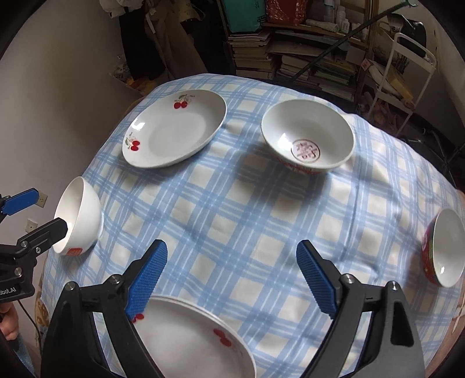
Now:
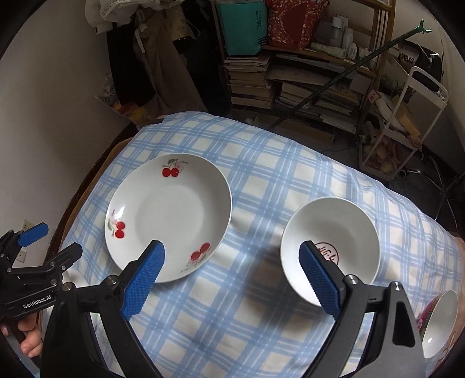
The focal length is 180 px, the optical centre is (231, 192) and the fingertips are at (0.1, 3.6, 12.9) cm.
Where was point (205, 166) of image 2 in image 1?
[209, 96]
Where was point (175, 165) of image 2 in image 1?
[184, 99]
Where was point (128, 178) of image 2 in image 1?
[145, 111]
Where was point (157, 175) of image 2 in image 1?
[170, 108]
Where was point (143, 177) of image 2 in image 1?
[157, 110]
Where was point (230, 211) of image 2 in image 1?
[224, 118]
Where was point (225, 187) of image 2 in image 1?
[223, 106]
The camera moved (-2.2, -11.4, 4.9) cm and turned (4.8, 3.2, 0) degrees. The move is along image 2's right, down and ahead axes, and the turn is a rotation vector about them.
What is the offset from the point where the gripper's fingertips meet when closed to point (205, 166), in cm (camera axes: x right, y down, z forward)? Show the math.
Same point in image 1: (209, 96)
Lens distortion: too large to triangulate
Estimated depth: about 24.9 cm
Right of the camera = (x - centre x) * depth / focal length = (205 - 231) * 24.9 / 180 = -3.6 cm
Down from the camera = (y - centre y) * depth / focal length = (166 - 192) * 24.9 / 180 = -3.6 cm
From the fingertips = (right, down, depth) - fingertips = (-3.6, -3.6, 24.9) - (0.1, 3.6, 12.9) = (-3.7, -7.2, 12.0) cm
Between the fingers? no
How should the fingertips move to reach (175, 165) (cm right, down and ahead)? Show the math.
Same point in image 1: (184, 99)
Lens distortion: too large to triangulate
Estimated depth: about 26.9 cm
Right of the camera: about -8.9 cm
Down from the camera: about -4.2 cm
From the fingertips = (right, down, depth) - fingertips = (-8.9, -4.2, 26.9) - (0.1, 3.6, 12.9) = (-9.0, -7.8, 14.0) cm
Between the fingers? no
